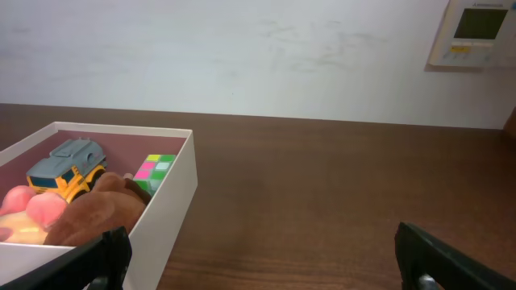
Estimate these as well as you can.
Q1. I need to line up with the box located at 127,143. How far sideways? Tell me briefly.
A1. Laterally, the box located at 127,143 lies away from the gripper tips by 0.178 m left.

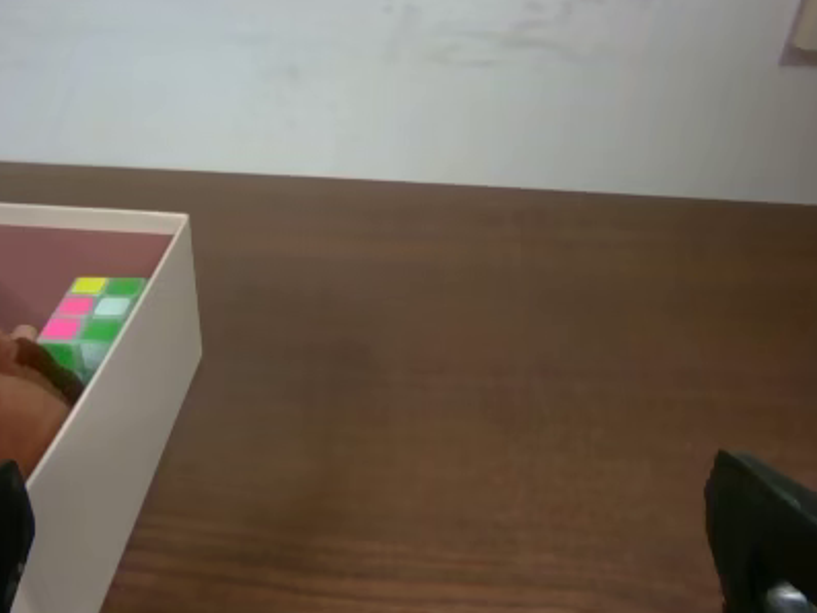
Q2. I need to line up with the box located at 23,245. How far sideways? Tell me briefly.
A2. Laterally, the box located at 23,245 lies away from the gripper tips by 0.177 m left.

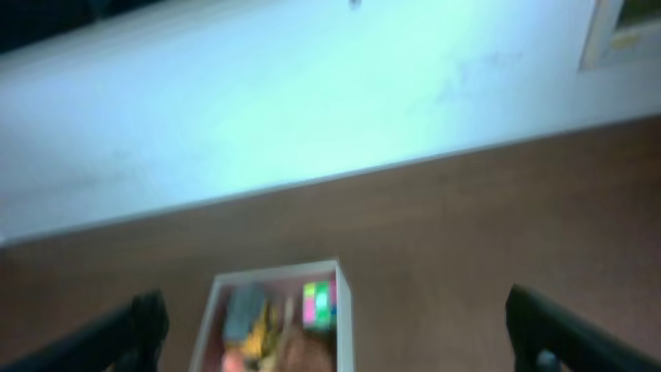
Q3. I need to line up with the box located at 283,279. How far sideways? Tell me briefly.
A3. Laterally, the box located at 283,279 lies away from the gripper tips by 0.068 m left.

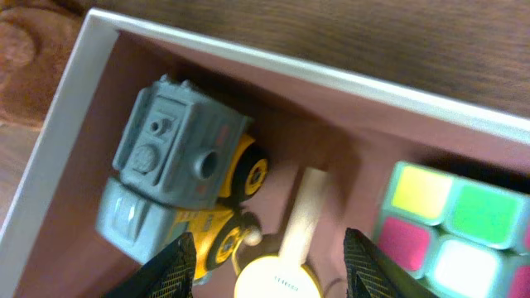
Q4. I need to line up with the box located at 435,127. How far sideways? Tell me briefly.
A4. Laterally, the box located at 435,127 lies away from the gripper tips by 0.053 m right.

